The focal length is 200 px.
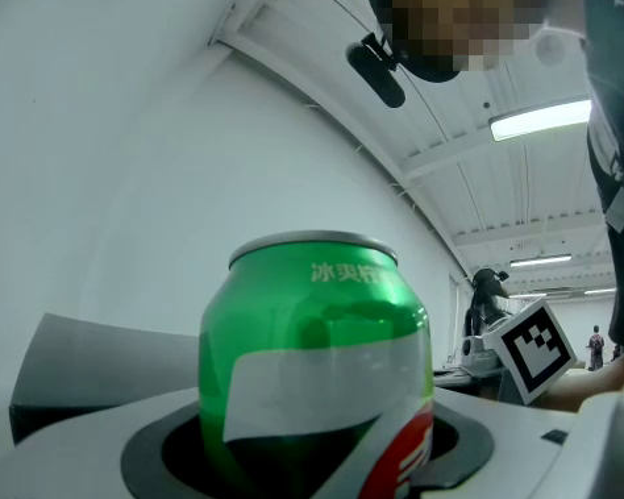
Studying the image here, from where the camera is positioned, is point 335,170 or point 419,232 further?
point 419,232

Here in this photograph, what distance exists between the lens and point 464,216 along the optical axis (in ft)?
8.095

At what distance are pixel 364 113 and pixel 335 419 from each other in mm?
2003

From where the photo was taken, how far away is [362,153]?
1.807 m

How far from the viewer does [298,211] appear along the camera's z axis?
3.883 feet

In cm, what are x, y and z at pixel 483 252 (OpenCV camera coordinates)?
(319.8, -6.2, 306.8)

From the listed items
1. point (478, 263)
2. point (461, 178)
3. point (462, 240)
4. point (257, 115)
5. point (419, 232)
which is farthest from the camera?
point (478, 263)

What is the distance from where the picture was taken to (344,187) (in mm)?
1516

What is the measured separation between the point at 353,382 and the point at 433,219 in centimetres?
286.5

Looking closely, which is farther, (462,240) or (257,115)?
(462,240)

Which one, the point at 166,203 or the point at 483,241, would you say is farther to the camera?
the point at 483,241

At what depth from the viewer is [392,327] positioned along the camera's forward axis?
7.2cm

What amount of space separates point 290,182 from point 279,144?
10.65 inches

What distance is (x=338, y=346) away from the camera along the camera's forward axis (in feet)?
0.210

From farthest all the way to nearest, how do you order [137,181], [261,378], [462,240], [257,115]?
[462,240] > [257,115] > [137,181] > [261,378]

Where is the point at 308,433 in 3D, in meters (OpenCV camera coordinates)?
(-0.001, 0.067, 0.054)

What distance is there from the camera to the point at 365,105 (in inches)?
58.93

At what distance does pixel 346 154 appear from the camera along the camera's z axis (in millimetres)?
1636

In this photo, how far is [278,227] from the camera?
1.075m

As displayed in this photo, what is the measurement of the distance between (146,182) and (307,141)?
1.053m

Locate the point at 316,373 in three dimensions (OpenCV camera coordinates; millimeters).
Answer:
(2, 43, 60)

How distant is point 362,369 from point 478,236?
363.6 cm

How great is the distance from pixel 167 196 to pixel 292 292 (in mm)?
931
